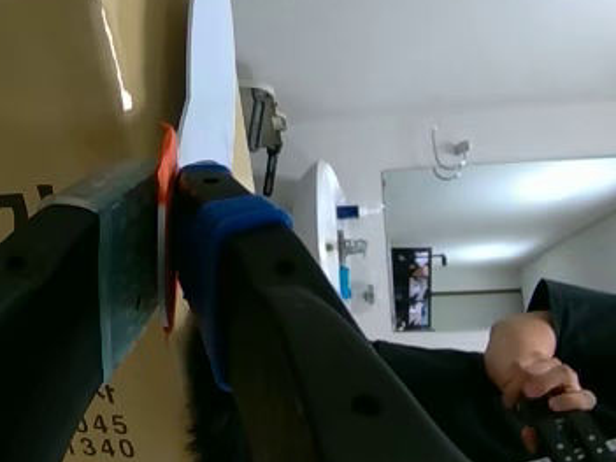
Q: Can you tell how far point (385, 285) is from the camera (meters)? Just the number.
A: 2.55
Q: Can you tell how far point (460, 132) is from the camera (meters)? Just the number.
A: 2.56
Q: Can you tell how far point (609, 185) is from the camera (meters)? Just the number.
A: 2.59
Q: Can you tell how far point (336, 227) is from the camera (meters)? Just the number.
A: 2.47
Q: Can you tell how far point (315, 62) is from the camera (meters)? Just the number.
A: 2.13
Q: Can you tell how far point (102, 72) is from the camera (meters)? Just the number.
A: 0.12
Q: Estimate the camera's range to point (379, 301). (in meters) Just the number.
A: 2.54
